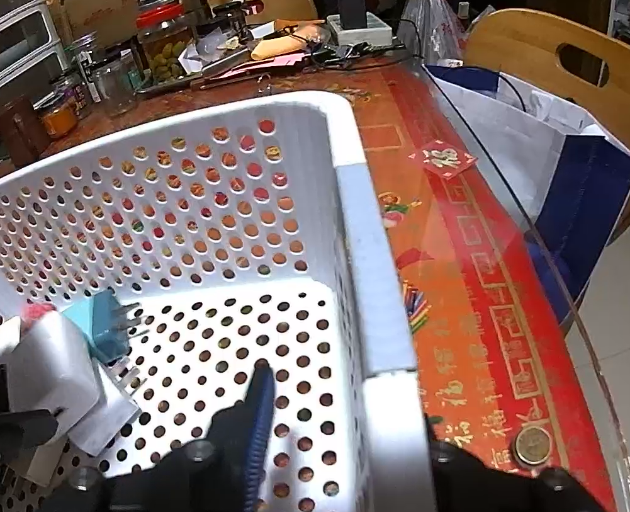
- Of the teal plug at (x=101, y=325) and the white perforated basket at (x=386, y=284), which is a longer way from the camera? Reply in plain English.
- Looking at the teal plug at (x=101, y=325) and the white perforated basket at (x=386, y=284), the one further back is the teal plug.
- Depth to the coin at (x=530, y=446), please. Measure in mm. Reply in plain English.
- The coin at (x=530, y=446) has a depth from the camera of 156 millimetres.
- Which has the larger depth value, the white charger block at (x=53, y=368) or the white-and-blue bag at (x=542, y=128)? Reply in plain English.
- Measured from the camera, the farther of the white charger block at (x=53, y=368) and the white-and-blue bag at (x=542, y=128) is the white-and-blue bag.
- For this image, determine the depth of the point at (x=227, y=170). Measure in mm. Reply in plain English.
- The image puts the point at (x=227, y=170) at a depth of 192 millimetres.
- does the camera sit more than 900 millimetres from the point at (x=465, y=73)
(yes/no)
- No.
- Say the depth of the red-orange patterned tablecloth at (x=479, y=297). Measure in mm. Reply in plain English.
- In camera coordinates, the red-orange patterned tablecloth at (x=479, y=297) has a depth of 228 millimetres.
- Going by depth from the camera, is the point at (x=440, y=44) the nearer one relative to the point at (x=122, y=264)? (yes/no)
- No.
